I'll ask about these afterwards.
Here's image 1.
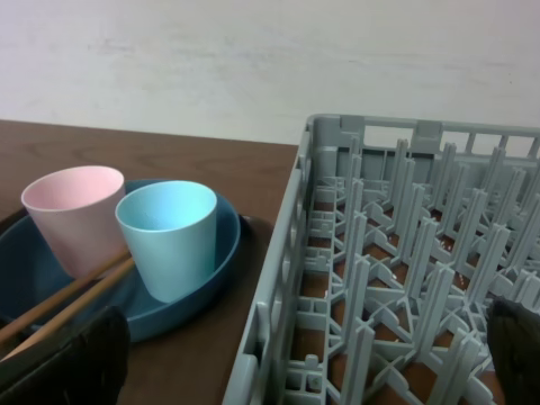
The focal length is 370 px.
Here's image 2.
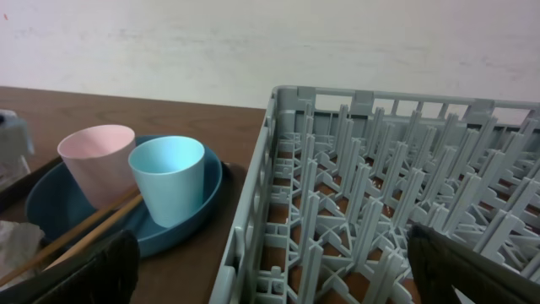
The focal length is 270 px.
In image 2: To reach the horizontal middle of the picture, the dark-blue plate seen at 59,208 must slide right.
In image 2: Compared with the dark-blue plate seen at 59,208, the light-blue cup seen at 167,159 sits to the right in the photo.
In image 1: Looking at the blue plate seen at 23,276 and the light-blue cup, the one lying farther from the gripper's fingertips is the blue plate.
